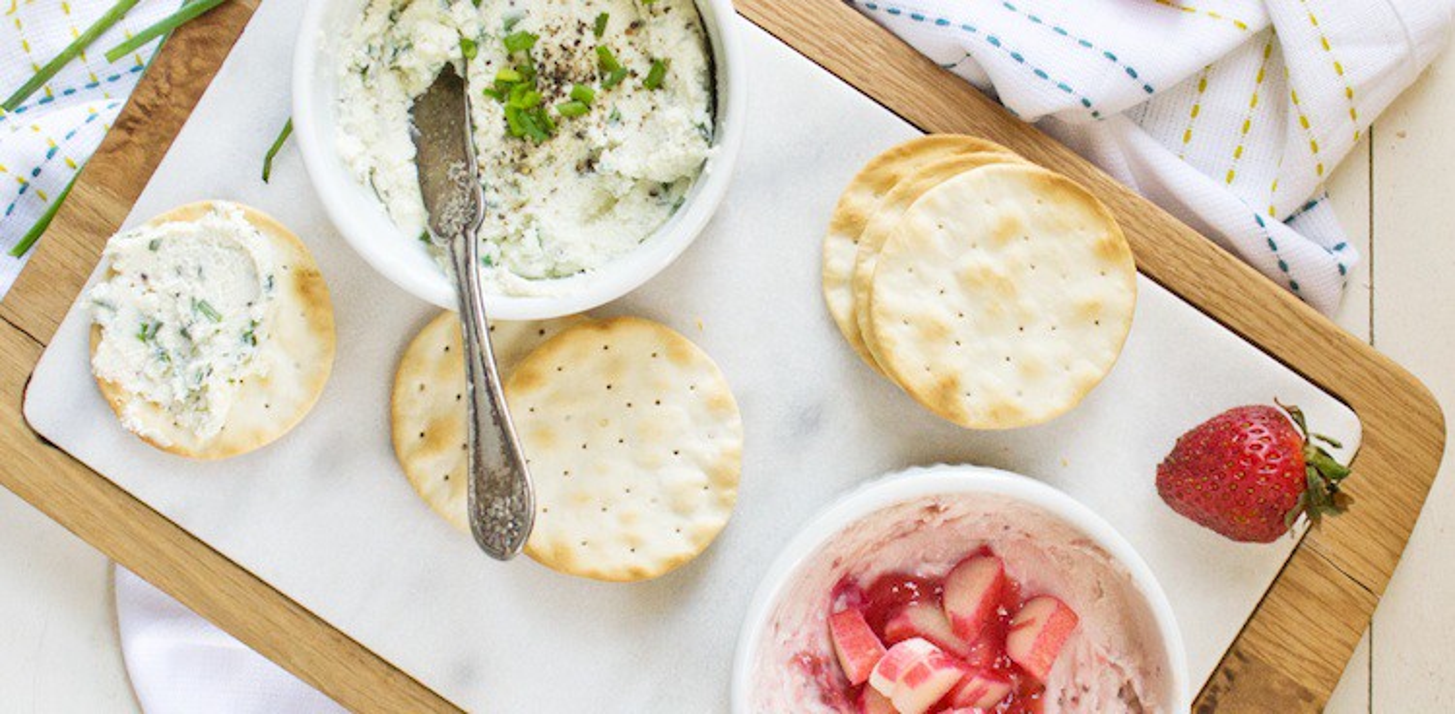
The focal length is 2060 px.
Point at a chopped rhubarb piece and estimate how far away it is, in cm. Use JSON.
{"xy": [1038, 635], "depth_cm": 54.8}
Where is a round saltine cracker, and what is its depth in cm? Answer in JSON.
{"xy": [1003, 297], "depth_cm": 54.9}
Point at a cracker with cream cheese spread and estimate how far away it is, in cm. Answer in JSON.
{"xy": [270, 334], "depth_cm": 54.5}
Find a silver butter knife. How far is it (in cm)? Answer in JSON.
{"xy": [482, 375], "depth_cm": 51.8}
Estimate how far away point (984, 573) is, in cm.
55.3
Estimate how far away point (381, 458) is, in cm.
55.9
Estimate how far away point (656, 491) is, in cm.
55.3
